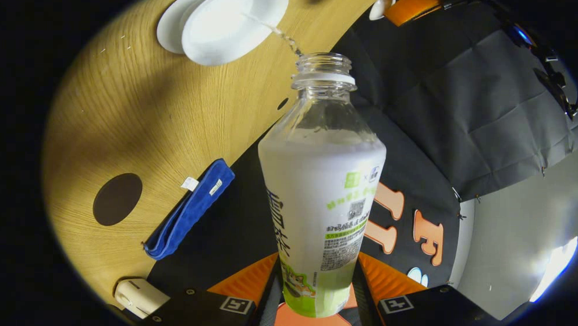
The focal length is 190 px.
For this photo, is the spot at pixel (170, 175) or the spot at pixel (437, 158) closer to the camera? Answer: the spot at pixel (170, 175)
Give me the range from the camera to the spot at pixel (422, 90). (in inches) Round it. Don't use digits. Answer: twenty-six inches
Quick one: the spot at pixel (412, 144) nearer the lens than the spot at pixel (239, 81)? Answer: no
